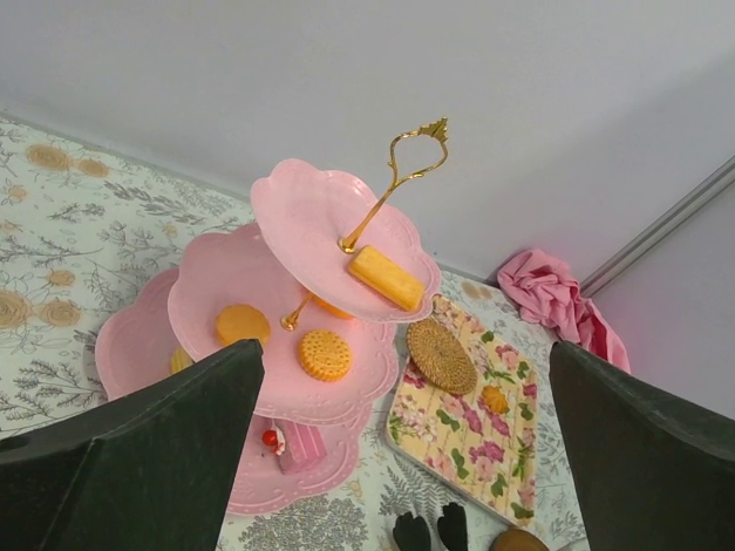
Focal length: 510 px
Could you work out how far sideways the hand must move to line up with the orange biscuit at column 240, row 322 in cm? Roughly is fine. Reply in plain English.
With respect to the gripper tips, the lateral displacement of the orange biscuit at column 240, row 322 is 13 centimeters to the left.
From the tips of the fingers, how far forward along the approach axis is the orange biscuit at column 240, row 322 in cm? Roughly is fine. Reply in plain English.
The along-axis distance from the fingertips to the orange biscuit at column 240, row 322 works out to 14 centimeters.
